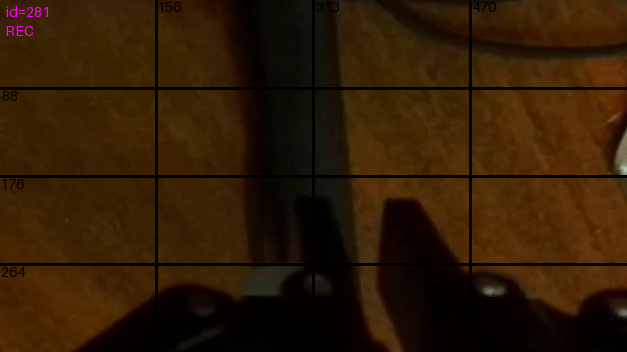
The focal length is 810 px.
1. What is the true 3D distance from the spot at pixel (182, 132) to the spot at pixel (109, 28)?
0.041 meters
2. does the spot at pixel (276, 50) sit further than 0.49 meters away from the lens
No
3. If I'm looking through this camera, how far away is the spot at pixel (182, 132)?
0.248 meters
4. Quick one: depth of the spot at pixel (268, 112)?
0.245 meters
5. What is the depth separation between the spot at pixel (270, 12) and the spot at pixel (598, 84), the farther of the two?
0.065 meters
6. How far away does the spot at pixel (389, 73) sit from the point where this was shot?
0.262 meters
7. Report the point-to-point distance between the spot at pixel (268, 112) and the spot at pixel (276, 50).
0.022 meters
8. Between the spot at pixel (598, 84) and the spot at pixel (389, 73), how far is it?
0.078 meters
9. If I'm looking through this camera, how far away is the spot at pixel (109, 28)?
0.224 meters
